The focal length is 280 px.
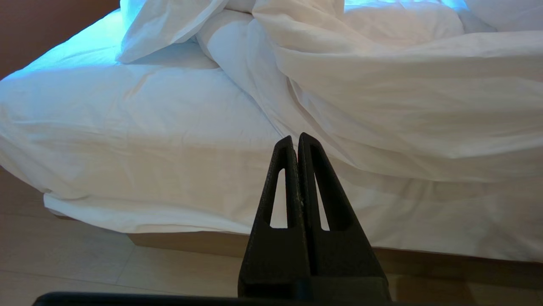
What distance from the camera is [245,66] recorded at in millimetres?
475

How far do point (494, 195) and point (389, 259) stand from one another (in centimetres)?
39.2

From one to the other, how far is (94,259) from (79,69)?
61.8 cm

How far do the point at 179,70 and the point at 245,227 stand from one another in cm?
35.5

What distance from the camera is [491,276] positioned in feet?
2.463

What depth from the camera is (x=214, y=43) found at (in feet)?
1.766

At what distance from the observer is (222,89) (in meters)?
0.512

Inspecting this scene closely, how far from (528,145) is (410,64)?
146 mm

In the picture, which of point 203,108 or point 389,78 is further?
point 203,108

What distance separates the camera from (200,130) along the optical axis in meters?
0.478

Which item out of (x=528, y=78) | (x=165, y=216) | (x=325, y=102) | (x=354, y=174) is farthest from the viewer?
(x=165, y=216)

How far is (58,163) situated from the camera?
569 mm

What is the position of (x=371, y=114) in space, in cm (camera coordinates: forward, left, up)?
(29.2, -10.5, 4.5)

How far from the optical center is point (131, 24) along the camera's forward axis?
0.570 m

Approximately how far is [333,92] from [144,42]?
0.454 m

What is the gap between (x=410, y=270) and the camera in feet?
2.584

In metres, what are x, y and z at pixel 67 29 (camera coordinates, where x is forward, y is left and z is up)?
(1.580, 1.173, 0.730)

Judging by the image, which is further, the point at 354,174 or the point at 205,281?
the point at 205,281

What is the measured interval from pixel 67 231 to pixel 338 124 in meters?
1.063

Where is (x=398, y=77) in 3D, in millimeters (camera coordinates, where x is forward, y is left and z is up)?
(251, -116, 72)

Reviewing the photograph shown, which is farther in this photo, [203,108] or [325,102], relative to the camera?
[203,108]

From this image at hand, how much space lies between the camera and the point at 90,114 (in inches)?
20.34

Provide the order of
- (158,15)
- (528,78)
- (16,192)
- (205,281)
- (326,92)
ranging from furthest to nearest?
(16,192)
(205,281)
(158,15)
(326,92)
(528,78)
